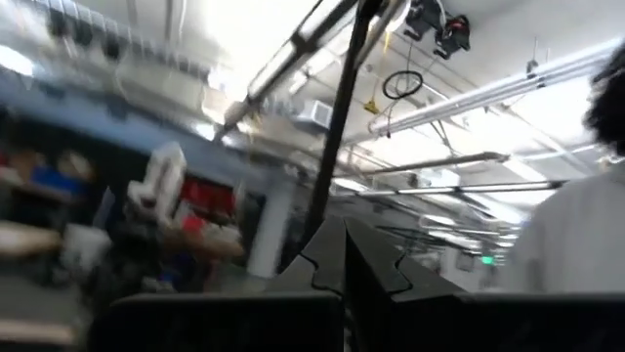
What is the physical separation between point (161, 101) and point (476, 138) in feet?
14.856

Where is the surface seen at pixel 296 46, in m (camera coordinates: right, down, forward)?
(-0.129, -0.922, 2.201)

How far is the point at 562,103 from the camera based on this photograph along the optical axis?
3122mm

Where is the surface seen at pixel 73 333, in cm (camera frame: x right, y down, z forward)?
(-50.7, 32.6, 65.8)

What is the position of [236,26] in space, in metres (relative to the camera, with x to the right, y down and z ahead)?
(-0.791, -1.538, 3.189)

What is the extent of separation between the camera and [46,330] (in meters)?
0.648

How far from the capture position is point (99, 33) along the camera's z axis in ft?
12.106

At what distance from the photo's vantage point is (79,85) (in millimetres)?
4208

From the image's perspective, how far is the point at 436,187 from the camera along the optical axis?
521.5 cm

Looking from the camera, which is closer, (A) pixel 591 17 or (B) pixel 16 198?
(A) pixel 591 17

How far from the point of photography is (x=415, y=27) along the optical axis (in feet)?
8.501

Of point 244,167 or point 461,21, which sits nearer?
point 461,21

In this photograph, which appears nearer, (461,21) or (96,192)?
(461,21)

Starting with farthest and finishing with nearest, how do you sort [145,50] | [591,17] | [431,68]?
1. [145,50]
2. [431,68]
3. [591,17]

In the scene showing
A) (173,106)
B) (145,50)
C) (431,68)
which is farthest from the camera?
(173,106)

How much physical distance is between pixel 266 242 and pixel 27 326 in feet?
15.059

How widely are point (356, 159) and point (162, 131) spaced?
312.6 cm

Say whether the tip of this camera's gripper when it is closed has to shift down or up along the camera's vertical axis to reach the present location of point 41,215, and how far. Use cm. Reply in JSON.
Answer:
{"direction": "down", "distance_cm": 39.9}

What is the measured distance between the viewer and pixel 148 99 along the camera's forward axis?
4645 mm

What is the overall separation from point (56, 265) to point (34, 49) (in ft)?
16.281

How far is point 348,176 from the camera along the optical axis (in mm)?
5571

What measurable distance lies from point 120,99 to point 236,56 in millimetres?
2036

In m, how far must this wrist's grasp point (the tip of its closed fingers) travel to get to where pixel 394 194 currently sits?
5.545

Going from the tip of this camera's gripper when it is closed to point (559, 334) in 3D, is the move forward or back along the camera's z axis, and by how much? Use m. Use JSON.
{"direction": "back", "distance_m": 0.074}

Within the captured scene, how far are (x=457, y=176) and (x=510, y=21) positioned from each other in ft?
10.127

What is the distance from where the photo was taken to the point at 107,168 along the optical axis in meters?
4.076

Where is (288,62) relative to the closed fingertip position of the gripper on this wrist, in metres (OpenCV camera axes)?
(-0.212, -0.914, 2.315)
